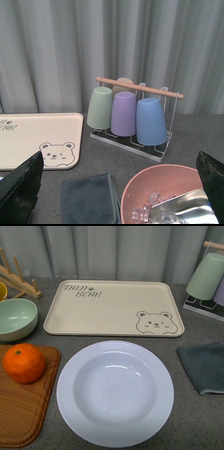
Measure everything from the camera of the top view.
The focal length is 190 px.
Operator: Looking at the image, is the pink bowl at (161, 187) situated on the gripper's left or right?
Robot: Right.
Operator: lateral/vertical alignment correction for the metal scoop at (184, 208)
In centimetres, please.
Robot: 13.5 cm to the right; 22.9 cm down.
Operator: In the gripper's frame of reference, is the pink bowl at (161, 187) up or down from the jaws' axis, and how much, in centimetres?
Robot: 24.4 cm down.
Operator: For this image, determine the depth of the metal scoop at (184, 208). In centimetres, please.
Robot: Around 31.6 cm.
